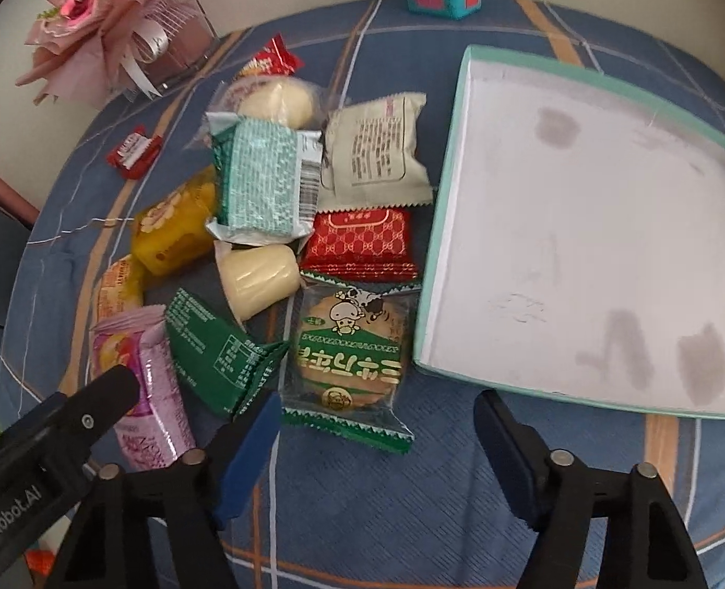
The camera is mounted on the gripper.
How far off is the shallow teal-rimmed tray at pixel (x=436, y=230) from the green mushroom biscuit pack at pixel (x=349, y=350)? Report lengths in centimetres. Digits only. 6.3
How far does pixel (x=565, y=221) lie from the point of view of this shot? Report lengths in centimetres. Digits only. 14.7
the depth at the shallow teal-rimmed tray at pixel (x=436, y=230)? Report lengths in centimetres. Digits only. 13.3
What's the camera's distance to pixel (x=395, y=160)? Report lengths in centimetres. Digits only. 15.4
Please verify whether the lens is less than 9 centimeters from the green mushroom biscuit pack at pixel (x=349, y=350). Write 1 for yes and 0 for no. 0
